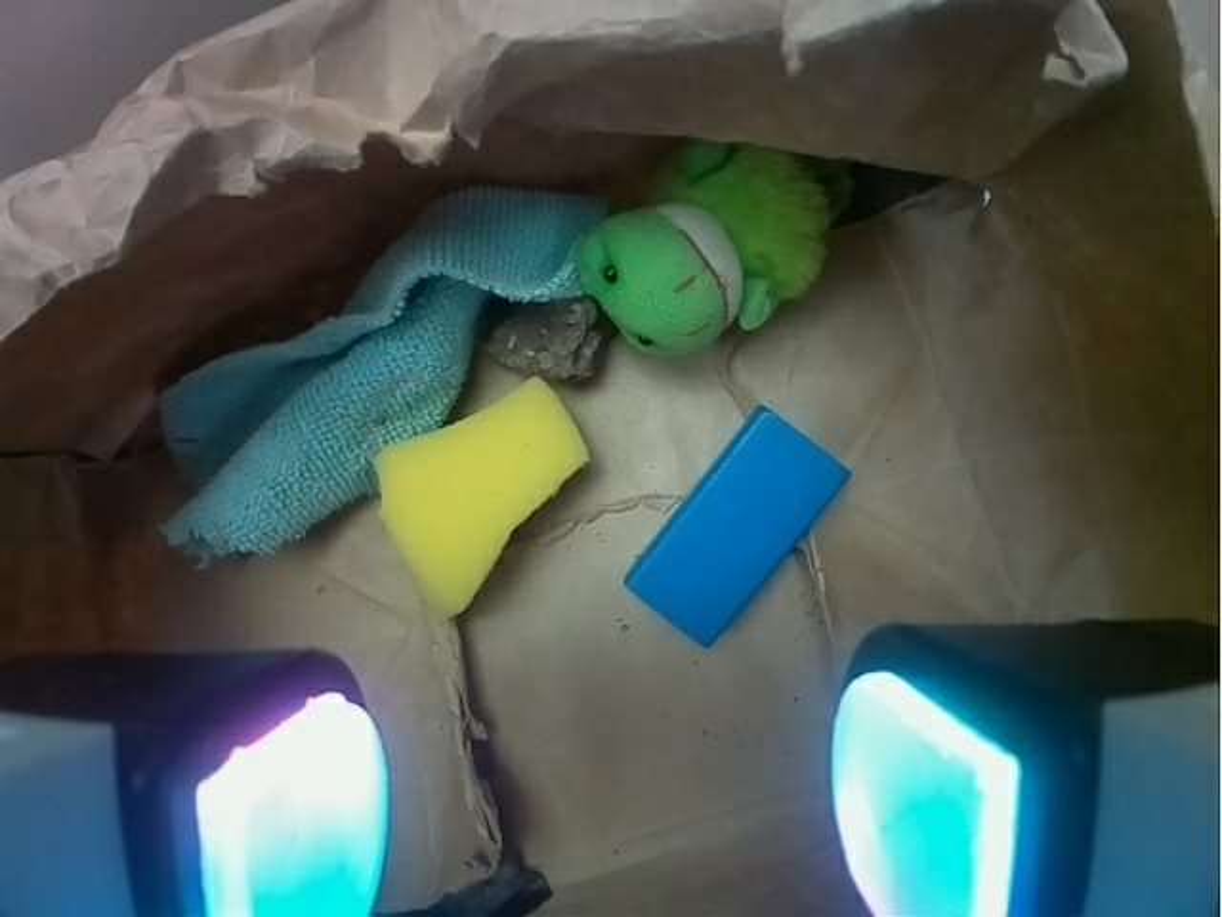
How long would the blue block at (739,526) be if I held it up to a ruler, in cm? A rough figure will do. 6
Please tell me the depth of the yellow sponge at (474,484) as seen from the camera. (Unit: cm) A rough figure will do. 16
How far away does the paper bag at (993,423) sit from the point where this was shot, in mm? 182
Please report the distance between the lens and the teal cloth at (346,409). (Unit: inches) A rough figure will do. 6
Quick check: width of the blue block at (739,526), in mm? 30
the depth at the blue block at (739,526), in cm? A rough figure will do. 17
